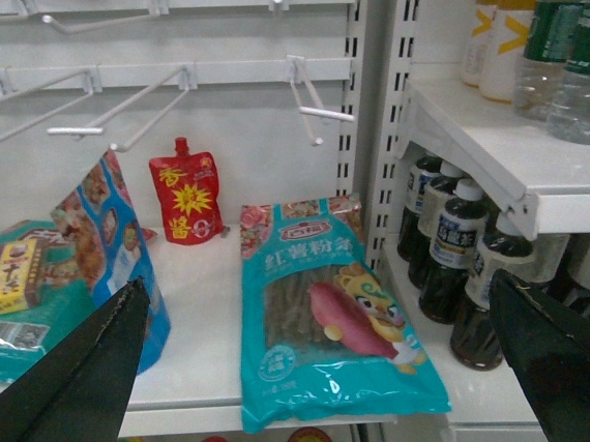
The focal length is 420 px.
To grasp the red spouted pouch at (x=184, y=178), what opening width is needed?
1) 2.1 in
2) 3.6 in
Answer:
2
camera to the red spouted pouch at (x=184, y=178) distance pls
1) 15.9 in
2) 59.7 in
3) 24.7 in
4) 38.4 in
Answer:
3
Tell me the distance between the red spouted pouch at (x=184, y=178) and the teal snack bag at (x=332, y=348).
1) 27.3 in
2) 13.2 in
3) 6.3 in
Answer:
2
